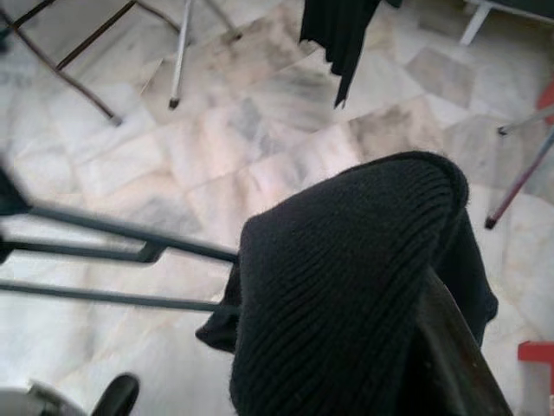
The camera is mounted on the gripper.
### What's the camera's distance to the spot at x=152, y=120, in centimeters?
The spot at x=152, y=120 sits about 110.3 cm away.

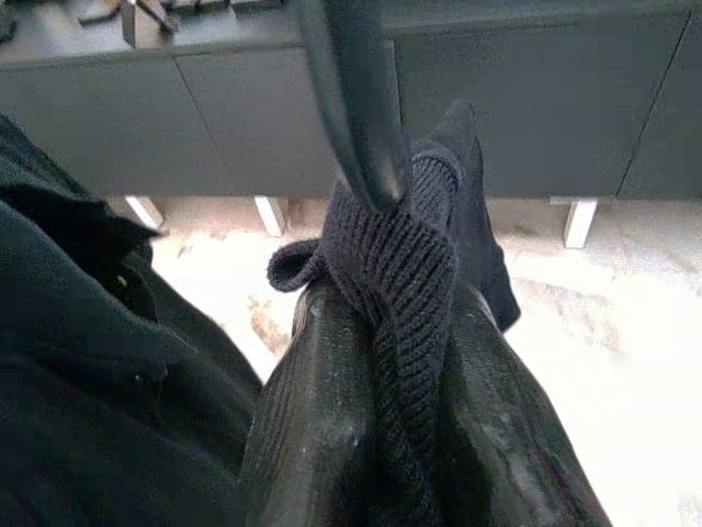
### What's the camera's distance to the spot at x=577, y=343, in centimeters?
The spot at x=577, y=343 sits about 82.0 cm away.

